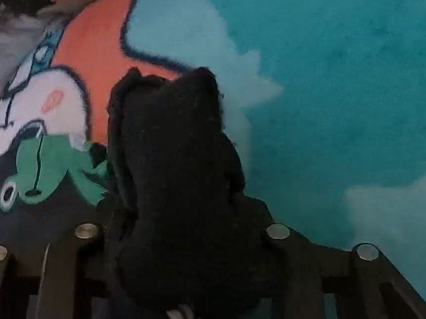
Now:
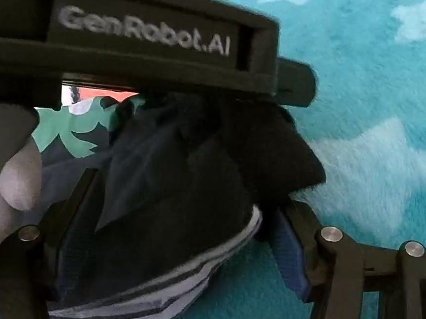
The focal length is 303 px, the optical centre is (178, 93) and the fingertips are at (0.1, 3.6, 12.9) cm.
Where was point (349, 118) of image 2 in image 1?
[403, 156]
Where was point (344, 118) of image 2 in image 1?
[397, 155]
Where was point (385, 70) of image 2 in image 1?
out of view
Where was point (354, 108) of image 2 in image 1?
[408, 140]
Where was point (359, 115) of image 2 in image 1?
[414, 151]
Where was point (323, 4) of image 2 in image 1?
out of view
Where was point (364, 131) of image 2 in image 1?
[420, 176]
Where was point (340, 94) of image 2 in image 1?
[390, 118]
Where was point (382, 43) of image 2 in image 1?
out of view
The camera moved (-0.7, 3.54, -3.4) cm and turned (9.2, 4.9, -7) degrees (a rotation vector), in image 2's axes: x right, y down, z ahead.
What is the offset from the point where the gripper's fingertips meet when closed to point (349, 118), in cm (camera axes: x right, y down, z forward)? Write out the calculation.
Match in image 1: (403, 156)
Lens distortion: too large to triangulate
Depth ~ 12.2 cm
Right of the camera ~ 7.8 cm
Down from the camera ~ 1.1 cm
From the fingertips = (right, down, depth) - fingertips = (7.8, 1.1, 12.2) - (0.1, 3.6, 12.9) = (7.7, -2.5, -0.7) cm
If I closed now, would that point be between the fingertips? no
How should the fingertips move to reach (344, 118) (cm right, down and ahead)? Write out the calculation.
Match in image 1: (397, 155)
Lens distortion: too large to triangulate
Depth ~ 12.3 cm
Right of the camera ~ 7.6 cm
Down from the camera ~ 1.1 cm
From the fingertips = (right, down, depth) - fingertips = (7.6, 1.1, 12.3) - (0.1, 3.6, 12.9) = (7.5, -2.5, -0.6) cm
If I closed now, would that point be between the fingertips? no
